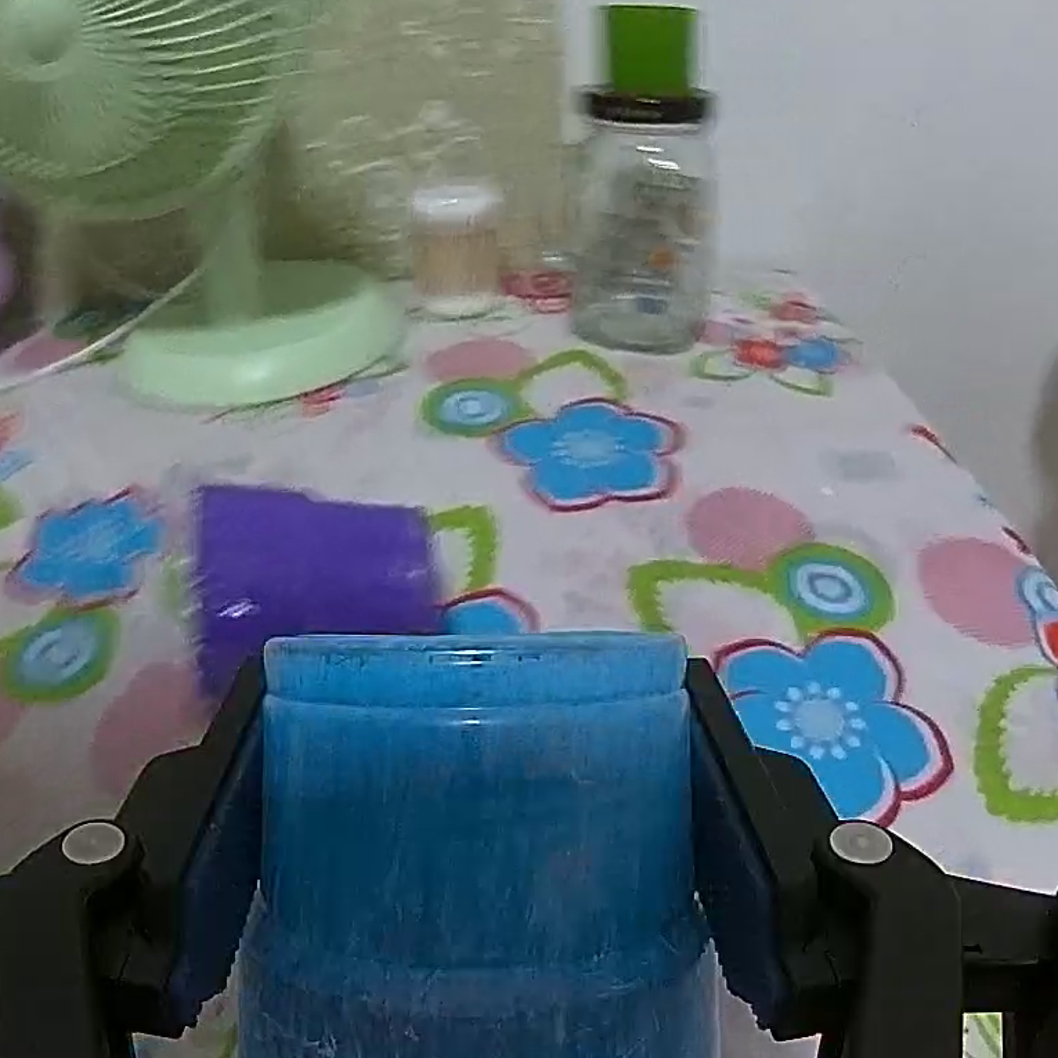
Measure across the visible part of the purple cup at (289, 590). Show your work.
Physical span ≈ 6.9 cm
Endpoints: (196, 593), (435, 586)
Span in pixels = √((435 − 196)² + (593 − 586)²) = 239 px
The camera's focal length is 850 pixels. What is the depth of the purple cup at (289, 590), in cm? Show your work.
Depth = focal length × physical span / span in pixels = 850 × 6.9 / 239 = 24.5 cm
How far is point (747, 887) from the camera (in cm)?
7.4
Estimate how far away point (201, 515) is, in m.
0.233
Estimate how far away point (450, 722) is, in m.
0.085
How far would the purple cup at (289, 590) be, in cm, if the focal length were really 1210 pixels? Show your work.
Depth = focal length × physical span / span in pixels = 1210 × 6.9 / 239 = 34.9 cm
